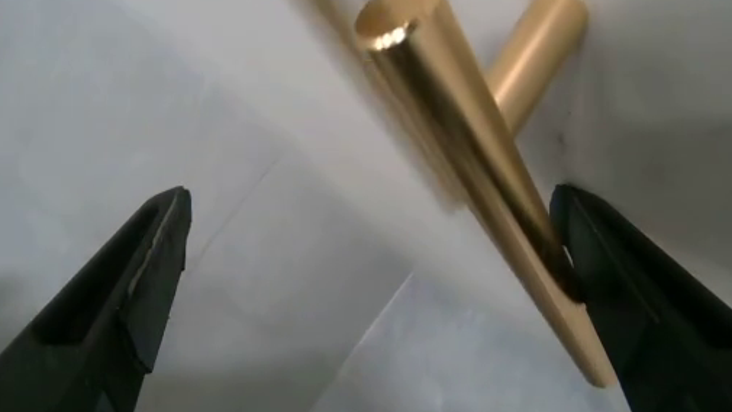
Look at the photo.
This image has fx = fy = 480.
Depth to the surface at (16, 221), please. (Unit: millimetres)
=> About 436 millimetres
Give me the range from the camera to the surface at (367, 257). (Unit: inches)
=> About 28.7 inches
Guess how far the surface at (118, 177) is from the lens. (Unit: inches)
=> About 18.8 inches
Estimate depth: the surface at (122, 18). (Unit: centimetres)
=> About 42.7 centimetres
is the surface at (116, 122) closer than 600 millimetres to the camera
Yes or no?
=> Yes
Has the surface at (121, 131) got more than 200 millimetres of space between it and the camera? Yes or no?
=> Yes
